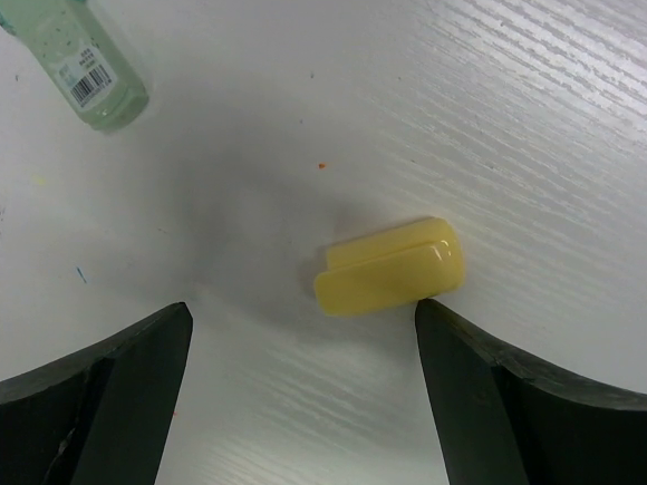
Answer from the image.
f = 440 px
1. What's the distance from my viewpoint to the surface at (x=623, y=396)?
About 7.0 centimeters
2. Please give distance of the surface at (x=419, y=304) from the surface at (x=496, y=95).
About 6.8 centimeters
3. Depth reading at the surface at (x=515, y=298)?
About 14.5 centimeters
